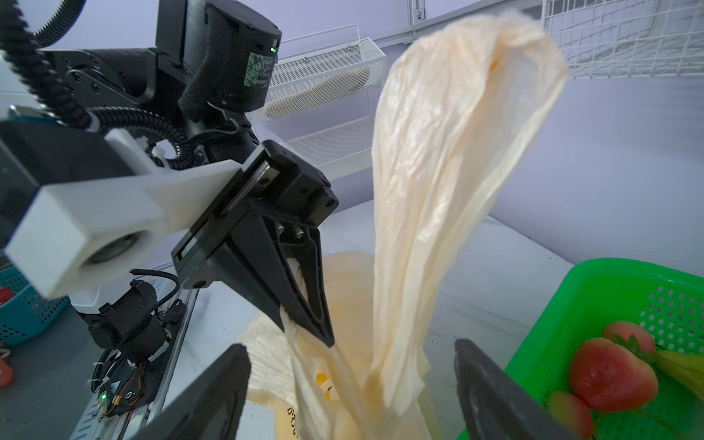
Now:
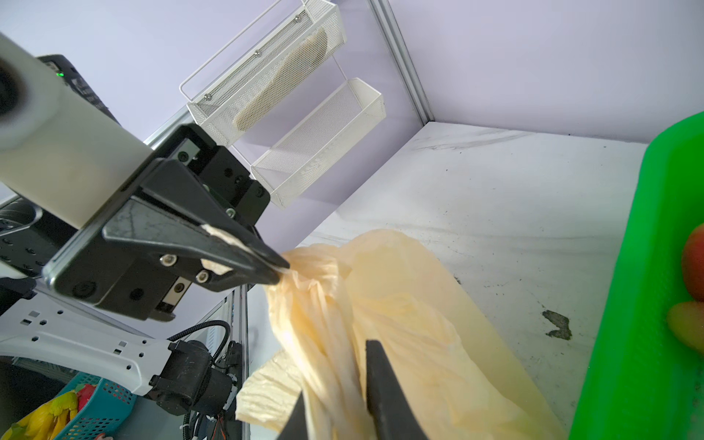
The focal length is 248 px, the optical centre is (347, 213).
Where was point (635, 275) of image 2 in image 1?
[531, 353]
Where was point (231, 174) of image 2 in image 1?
moved
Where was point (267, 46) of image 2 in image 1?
[316, 58]
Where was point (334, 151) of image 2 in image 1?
[339, 169]
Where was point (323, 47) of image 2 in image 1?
[363, 81]
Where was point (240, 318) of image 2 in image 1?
hidden
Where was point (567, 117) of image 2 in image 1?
[530, 223]
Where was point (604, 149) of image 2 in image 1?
[548, 259]
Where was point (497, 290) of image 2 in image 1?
[433, 338]
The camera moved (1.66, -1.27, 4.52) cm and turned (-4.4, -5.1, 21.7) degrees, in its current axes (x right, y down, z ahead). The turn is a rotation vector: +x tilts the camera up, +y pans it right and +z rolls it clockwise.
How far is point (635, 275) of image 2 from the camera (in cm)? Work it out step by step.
Same point in image 1: (531, 353)
Lens distortion: small, but non-square pixels can throw off triangulation
Estimated depth ~ 18.6 cm
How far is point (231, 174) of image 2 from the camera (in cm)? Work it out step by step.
Same point in image 1: it moved, so can't triangulate
Estimated depth ~ 16.8 cm
